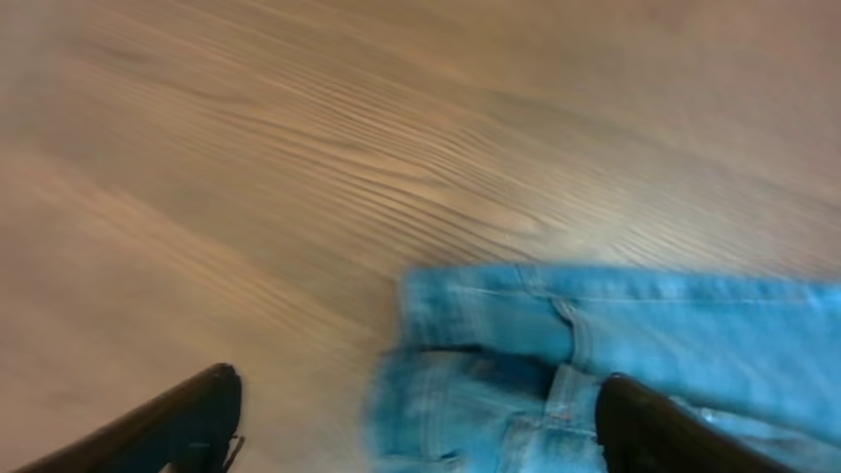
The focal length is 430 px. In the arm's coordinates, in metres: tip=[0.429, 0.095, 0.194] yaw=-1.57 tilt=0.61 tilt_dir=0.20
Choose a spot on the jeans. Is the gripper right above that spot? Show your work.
Jeans: at (521, 330)
Going straight down, the gripper lands at: (461, 329)
Error right in the picture ≈ 0.041 m
Error up in the picture ≈ 0.000 m
Picture right, in the arm's axes = (cos(yaw), sin(yaw)) = (cos(-1.57), sin(-1.57)) = (0.001, -1.000)
Picture up, in the arm's axes = (-sin(yaw), cos(yaw)) = (1.000, 0.001)
Move = error right × picture right + error up × picture up = 0.041 × (0.001, -1.000) + 0.000 × (1.000, 0.001) = (0.000, -0.041) m
Goal = tip + move = (0.429, 0.095) + (0.000, -0.041) = (0.429, 0.054) m
Distance to move = √(0.000² + (-0.041)²) = 0.041 m
Lined up (within 0.02 m)? 0.041 ≥ 0.02, so no
